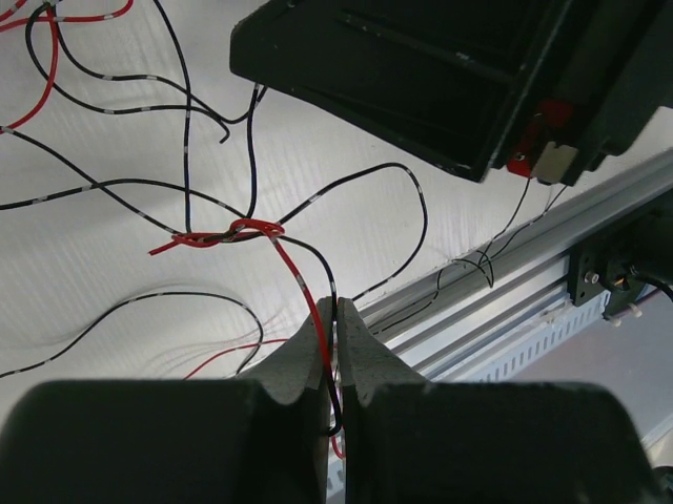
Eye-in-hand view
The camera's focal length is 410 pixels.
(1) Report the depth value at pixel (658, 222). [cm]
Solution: 38.7
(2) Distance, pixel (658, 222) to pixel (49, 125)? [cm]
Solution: 47.6
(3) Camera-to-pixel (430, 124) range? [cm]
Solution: 11.1
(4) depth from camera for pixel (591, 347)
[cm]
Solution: 47.0
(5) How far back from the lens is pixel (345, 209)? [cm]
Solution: 24.5
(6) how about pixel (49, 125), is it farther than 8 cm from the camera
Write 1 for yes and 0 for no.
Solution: 1
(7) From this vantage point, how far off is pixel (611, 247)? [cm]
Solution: 38.5
